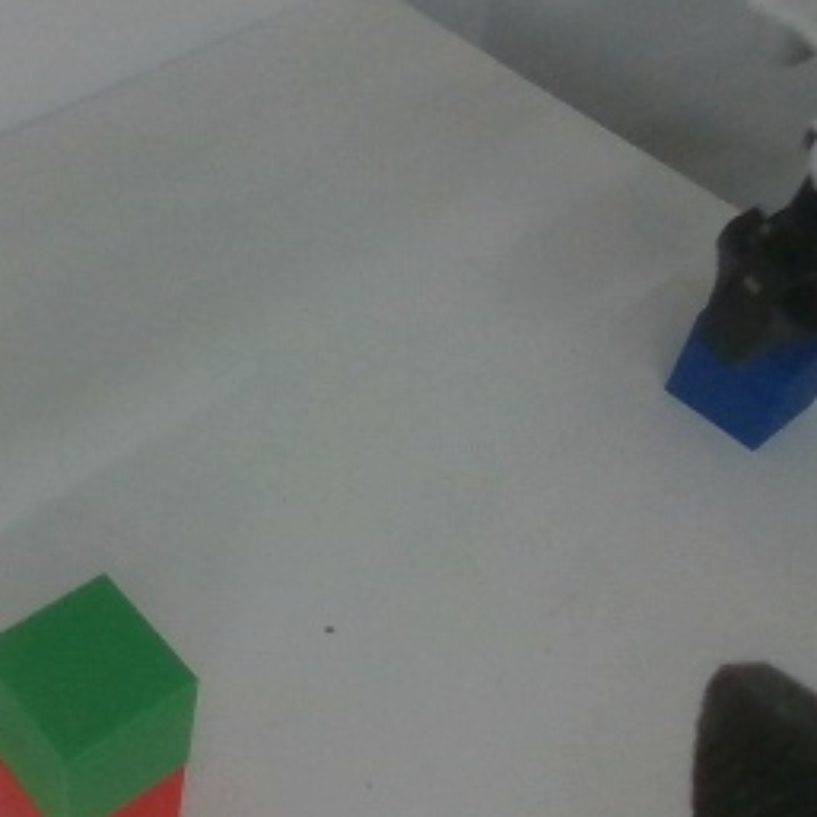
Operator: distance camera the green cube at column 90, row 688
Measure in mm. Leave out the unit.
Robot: 433
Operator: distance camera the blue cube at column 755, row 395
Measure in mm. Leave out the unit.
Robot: 636
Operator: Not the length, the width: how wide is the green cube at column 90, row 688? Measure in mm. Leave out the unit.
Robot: 64
